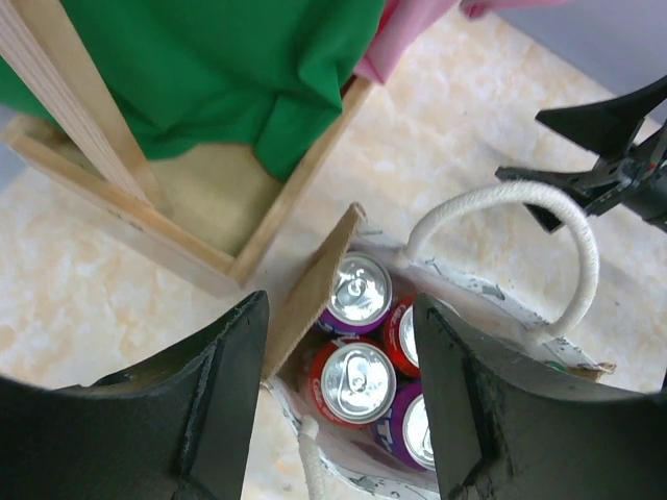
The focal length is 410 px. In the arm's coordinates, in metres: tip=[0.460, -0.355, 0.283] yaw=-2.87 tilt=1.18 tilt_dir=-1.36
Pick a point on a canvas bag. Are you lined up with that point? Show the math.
Canvas bag: pixel (346, 452)
Spot straight below the gripper: (305, 346)
Offset right in the image ≈ 0.028 m
Offset up in the image ≈ -0.076 m
Image right, in the arm's axes = (cos(yaw), sin(yaw)) = (cos(-2.87), sin(-2.87)) = (-0.963, -0.268)
Image up, in the arm's axes = (-sin(yaw), cos(yaw)) = (0.268, -0.963)
Move = offset right × image right + offset up × image up = 0.028 × (-0.963, -0.268) + (-0.076) × (0.268, -0.963) = (-0.047, 0.066) m
Goal = tip + move = (0.460, -0.355) + (-0.047, 0.066) = (0.413, -0.289) m
Distance to move = √((-0.047)² + 0.066²) = 0.081 m
Lined up (within 0.02 m)? 0.081 ≥ 0.02, so no
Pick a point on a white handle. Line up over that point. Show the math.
White handle: pixel (536, 193)
Spot straight below the gripper: (305, 346)
Offset right in the image ≈ 0.095 m
Offset up in the image ≈ 0.058 m
Image right, in the arm's axes = (cos(yaw), sin(yaw)) = (cos(-2.87), sin(-2.87)) = (-0.963, -0.268)
Image up, in the arm's axes = (-sin(yaw), cos(yaw)) = (0.268, -0.963)
Move = offset right × image right + offset up × image up = 0.095 × (-0.963, -0.268) + 0.058 × (0.268, -0.963) = (-0.076, -0.081) m
Goal = tip + move = (0.460, -0.355) + (-0.076, -0.081) = (0.384, -0.436) m
Distance to move = √((-0.076)² + (-0.081)²) = 0.111 m
Already lined up (within 0.02 m)? 0.111 ≥ 0.02, so no
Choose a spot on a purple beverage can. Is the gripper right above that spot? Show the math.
Purple beverage can: pixel (401, 431)
Spot straight below the gripper: (305, 346)
Offset right in the image ≈ 0.064 m
Offset up in the image ≈ -0.061 m
Image right, in the arm's axes = (cos(yaw), sin(yaw)) = (cos(-2.87), sin(-2.87)) = (-0.963, -0.268)
Image up, in the arm's axes = (-sin(yaw), cos(yaw)) = (0.268, -0.963)
Move = offset right × image right + offset up × image up = 0.064 × (-0.963, -0.268) + (-0.061) × (0.268, -0.963) = (-0.078, 0.042) m
Goal = tip + move = (0.460, -0.355) + (-0.078, 0.042) = (0.382, -0.313) m
Distance to move = √((-0.078)² + 0.042²) = 0.089 m
Lined up (within 0.02 m)? 0.089 ≥ 0.02, so no
